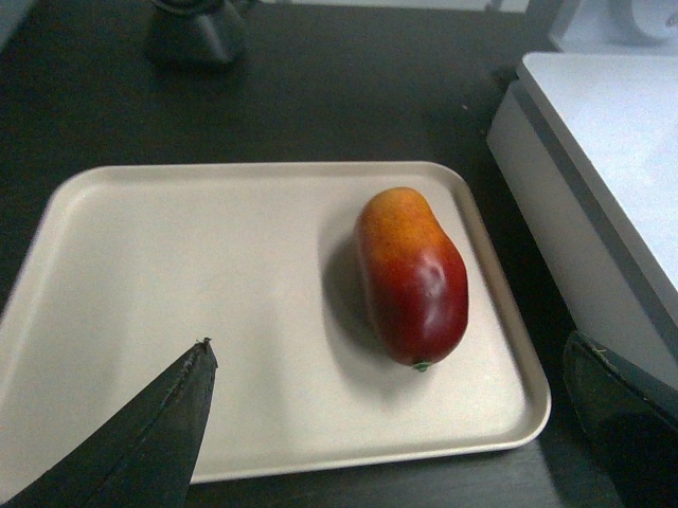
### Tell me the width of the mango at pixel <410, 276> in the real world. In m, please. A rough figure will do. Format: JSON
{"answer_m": 0.06}

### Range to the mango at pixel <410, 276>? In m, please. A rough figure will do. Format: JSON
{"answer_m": 0.22}

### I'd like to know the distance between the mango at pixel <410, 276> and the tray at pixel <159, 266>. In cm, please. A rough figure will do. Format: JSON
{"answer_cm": 17}

